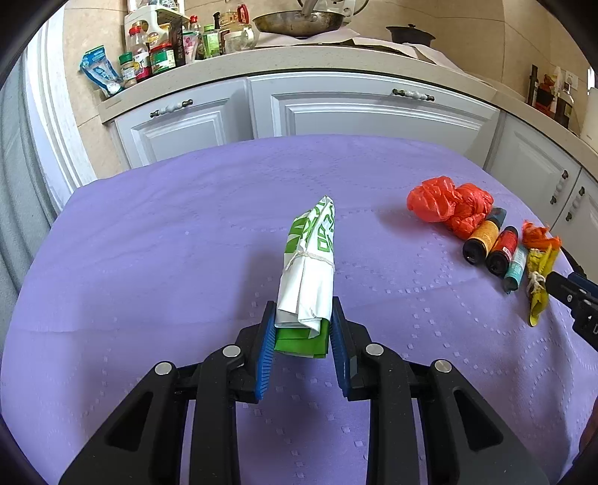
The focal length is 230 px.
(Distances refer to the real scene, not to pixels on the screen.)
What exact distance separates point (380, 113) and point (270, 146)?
13.53 inches

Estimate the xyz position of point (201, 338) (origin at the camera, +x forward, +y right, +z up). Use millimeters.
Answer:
(126, -63, -55)

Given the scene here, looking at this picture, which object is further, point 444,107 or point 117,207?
point 444,107

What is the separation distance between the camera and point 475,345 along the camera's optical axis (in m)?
0.11

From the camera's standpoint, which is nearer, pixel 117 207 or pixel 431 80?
pixel 117 207

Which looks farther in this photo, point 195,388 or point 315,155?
point 315,155

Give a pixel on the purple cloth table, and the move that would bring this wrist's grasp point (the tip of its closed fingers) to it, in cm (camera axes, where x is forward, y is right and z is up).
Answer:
(168, 243), offset (5.5, -12.3, 4.2)

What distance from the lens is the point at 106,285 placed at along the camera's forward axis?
0.501 ft

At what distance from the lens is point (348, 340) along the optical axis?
84 millimetres

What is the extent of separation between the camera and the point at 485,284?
142mm

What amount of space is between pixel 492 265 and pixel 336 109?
47.0 cm

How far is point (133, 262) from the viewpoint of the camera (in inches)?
6.74

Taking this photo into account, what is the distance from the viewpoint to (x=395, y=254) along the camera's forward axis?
0.551ft

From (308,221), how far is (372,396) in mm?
94

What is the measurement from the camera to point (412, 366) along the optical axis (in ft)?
0.23

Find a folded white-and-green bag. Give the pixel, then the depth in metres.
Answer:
(310, 261), 0.114 metres

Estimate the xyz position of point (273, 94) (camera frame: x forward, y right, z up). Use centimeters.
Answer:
(41.5, -6.3, 34.2)

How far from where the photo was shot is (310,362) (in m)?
0.12

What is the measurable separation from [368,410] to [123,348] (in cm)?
16.4

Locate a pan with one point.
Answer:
(299, 20)
